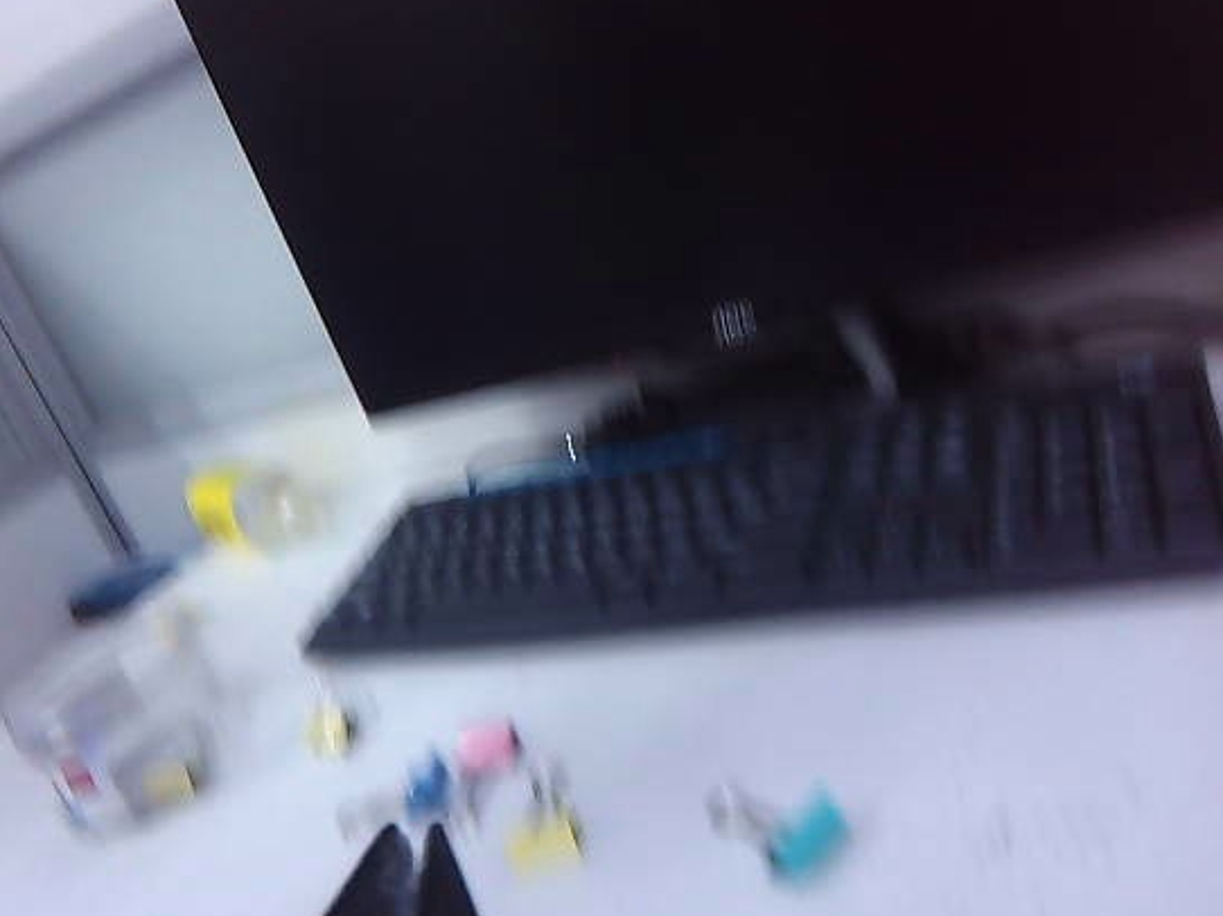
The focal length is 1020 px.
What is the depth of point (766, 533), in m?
0.458
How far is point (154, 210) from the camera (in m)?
0.831
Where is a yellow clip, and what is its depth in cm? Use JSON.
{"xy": [551, 842], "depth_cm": 36.7}
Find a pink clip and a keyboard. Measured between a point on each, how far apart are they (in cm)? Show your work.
Pink clip: at (486, 745), depth ≈ 42.7 cm
Keyboard: at (851, 499), depth ≈ 45.4 cm
Gap in the image plane ≈ 19.0 cm
Depth gap = 45.4 - 42.7 = 2.7 cm
Distance = sqrt(gap in the image plane^2 + depth gap^2) = sqrt(19.0^2 + 2.7^2) = 19.2 cm
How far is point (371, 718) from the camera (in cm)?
50.2
